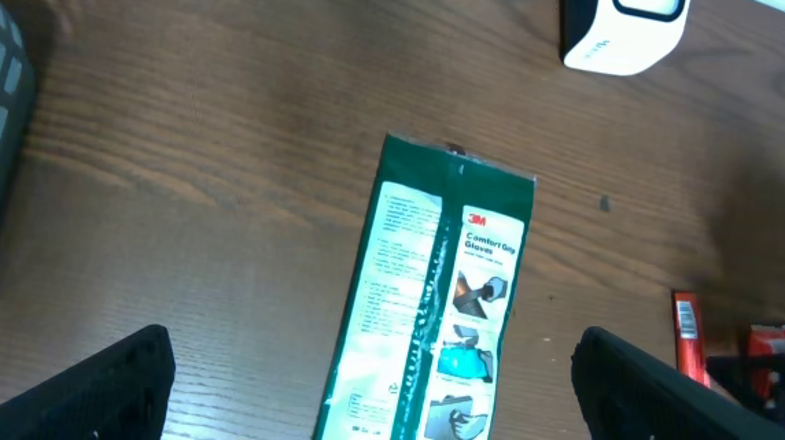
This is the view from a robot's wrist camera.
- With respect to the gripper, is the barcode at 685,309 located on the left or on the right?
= right
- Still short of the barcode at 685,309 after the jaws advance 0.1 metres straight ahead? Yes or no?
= yes
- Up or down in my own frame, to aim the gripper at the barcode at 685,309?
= down
